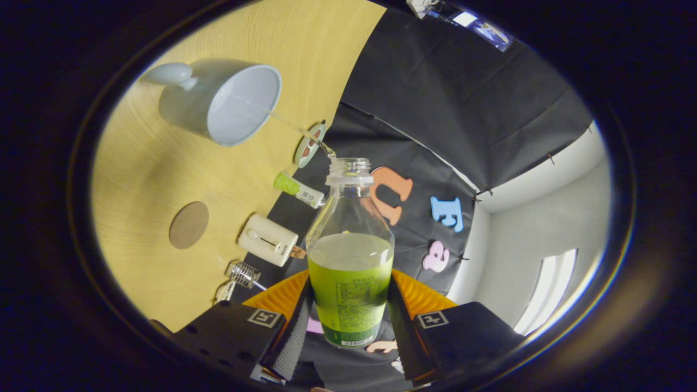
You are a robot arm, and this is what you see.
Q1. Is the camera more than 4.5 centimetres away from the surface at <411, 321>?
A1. yes

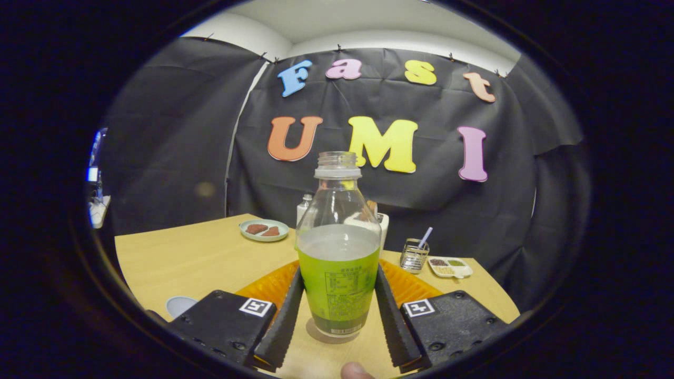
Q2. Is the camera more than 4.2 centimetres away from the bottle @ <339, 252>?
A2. yes

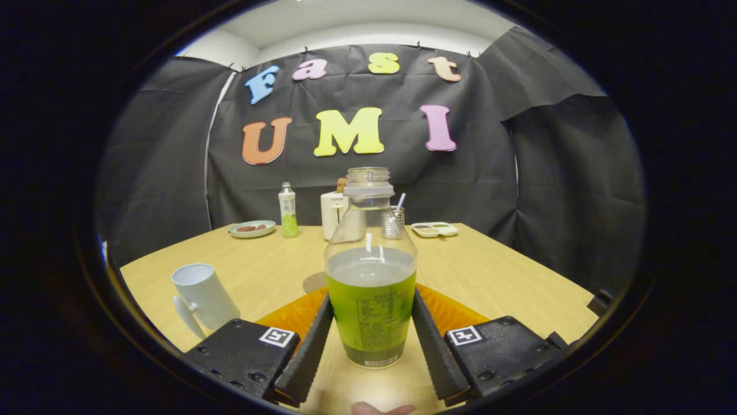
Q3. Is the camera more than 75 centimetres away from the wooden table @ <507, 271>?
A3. no

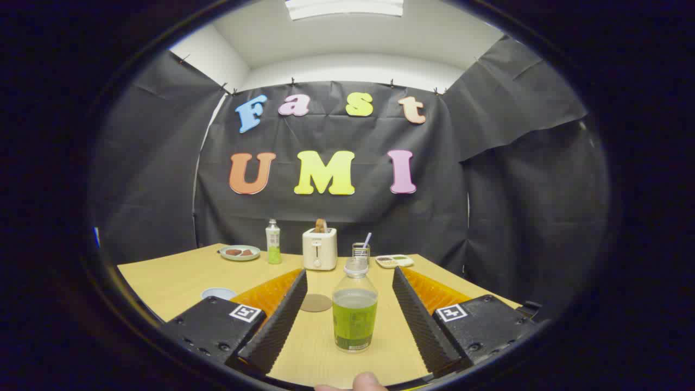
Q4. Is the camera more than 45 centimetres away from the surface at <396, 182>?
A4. yes

